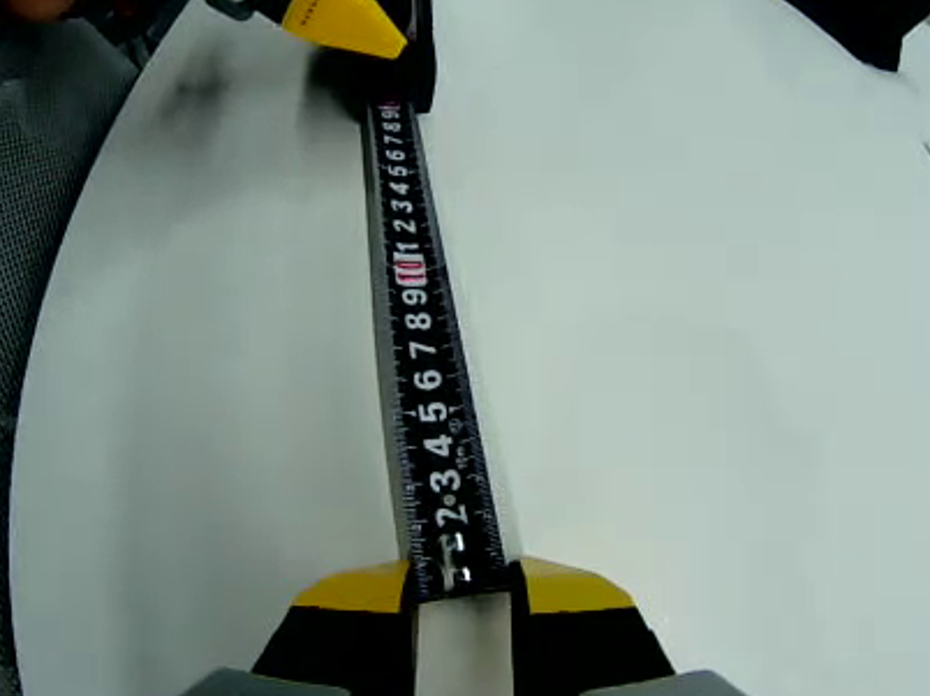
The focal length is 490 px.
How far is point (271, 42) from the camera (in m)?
0.266
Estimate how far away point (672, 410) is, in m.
0.144
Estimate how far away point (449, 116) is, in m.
0.214
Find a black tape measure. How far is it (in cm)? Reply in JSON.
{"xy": [438, 463], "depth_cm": 12.7}
